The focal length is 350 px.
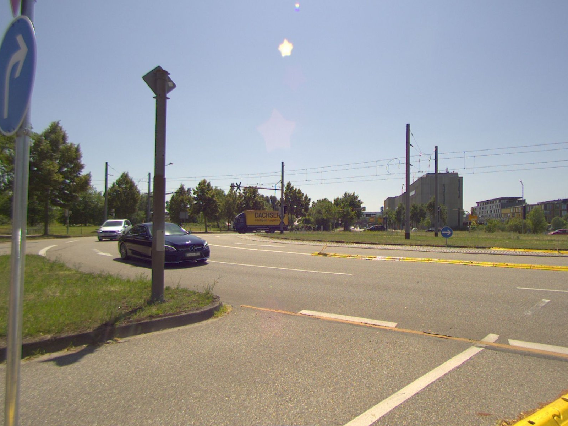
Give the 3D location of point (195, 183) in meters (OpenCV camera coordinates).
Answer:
(-16.18, -5.20, 64.23)

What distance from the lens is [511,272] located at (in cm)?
941

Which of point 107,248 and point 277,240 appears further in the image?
point 277,240

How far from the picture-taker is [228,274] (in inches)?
361

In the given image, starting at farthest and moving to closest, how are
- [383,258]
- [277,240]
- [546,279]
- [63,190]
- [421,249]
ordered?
[63,190] → [277,240] → [421,249] → [383,258] → [546,279]

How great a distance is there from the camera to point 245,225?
56.9m

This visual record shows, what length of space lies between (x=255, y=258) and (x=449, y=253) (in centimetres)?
784

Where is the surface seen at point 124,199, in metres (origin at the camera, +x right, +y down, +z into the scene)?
(-26.18, -2.09, 57.73)

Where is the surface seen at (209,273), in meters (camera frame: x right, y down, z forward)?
(-1.97, 1.54, 9.28)

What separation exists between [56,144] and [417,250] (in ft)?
121

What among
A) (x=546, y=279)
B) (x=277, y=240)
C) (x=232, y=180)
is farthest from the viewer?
(x=232, y=180)

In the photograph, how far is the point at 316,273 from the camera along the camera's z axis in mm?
8969

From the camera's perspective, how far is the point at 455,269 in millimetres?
9937

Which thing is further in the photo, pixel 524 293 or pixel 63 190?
pixel 63 190

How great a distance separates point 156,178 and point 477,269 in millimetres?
8684

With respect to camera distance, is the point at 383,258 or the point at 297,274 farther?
the point at 383,258

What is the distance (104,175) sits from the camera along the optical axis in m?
43.2

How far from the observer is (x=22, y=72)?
5.62 ft

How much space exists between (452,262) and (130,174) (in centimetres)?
5832

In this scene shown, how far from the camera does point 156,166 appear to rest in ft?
18.8

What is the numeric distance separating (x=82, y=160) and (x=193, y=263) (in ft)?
109

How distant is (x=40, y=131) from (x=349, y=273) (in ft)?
123

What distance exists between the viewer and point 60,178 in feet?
118
